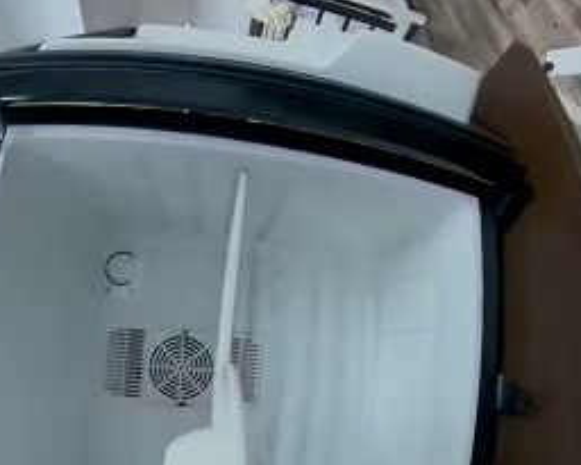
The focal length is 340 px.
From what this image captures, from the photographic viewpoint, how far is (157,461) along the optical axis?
1.129 ft

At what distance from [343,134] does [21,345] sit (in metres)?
0.328

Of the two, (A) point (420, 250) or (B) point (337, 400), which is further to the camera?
(B) point (337, 400)

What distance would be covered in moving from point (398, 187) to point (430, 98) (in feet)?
0.264

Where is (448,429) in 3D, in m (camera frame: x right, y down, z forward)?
(0.152, 0.174, 0.267)

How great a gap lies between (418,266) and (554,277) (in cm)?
14.4

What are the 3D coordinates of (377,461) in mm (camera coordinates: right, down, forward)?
(114, 272, 349)

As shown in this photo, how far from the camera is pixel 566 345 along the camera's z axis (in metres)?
0.232

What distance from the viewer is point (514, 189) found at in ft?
1.011

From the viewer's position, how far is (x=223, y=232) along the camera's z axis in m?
0.436

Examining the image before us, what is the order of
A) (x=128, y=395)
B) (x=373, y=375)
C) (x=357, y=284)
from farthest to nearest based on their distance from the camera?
(x=357, y=284), (x=373, y=375), (x=128, y=395)

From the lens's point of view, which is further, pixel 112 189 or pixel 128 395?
pixel 128 395

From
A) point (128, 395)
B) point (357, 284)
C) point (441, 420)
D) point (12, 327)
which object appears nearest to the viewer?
point (12, 327)

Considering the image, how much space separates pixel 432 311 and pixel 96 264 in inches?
15.90

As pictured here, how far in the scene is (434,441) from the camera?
277 mm

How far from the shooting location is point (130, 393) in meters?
0.367

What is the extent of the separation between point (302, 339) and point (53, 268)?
1.034ft

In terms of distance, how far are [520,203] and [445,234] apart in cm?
8.0

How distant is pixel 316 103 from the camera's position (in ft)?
0.857

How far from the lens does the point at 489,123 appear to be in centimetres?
37.9

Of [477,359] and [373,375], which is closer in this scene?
[477,359]

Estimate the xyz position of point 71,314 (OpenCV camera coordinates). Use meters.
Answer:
(-0.250, 0.081, 0.340)

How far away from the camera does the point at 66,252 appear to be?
333 mm
